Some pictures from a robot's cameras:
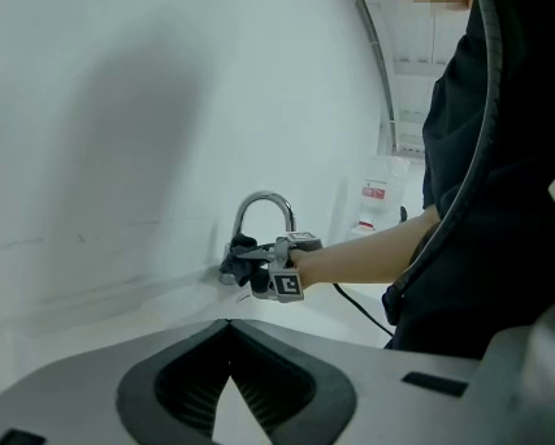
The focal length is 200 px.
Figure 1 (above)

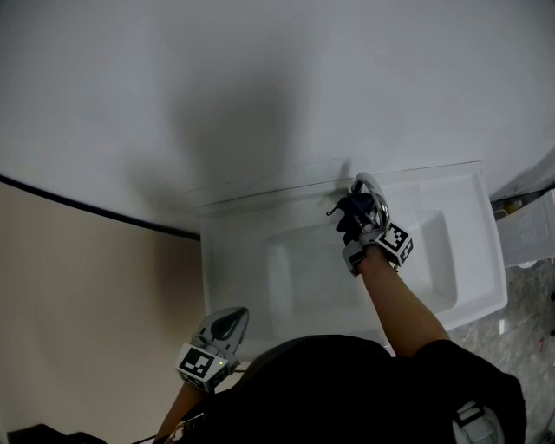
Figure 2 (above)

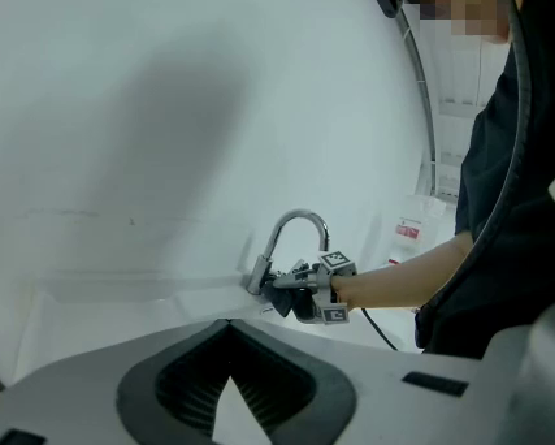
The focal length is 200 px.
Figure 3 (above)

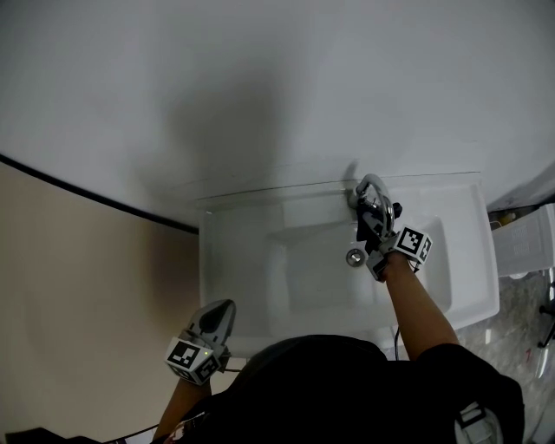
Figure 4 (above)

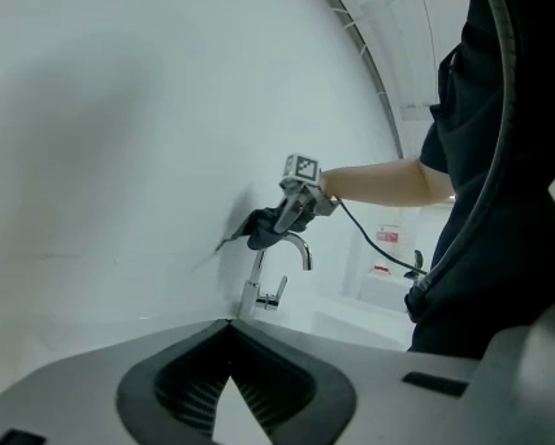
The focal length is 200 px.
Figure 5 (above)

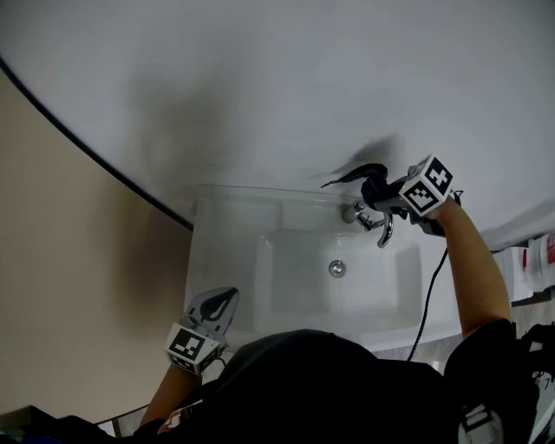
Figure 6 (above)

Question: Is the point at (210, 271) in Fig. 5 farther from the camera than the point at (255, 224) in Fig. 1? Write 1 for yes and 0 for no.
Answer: 0

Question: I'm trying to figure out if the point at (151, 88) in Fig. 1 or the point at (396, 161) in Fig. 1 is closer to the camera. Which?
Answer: The point at (151, 88) in Fig. 1

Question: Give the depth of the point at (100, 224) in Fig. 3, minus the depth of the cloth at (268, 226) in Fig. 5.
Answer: -0.196 meters

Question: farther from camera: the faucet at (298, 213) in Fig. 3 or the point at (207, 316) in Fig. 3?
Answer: The faucet at (298, 213) in Fig. 3

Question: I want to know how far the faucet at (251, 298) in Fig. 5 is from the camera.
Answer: Approx. 0.504 meters

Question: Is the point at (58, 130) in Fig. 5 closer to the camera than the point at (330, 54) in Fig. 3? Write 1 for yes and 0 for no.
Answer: 1

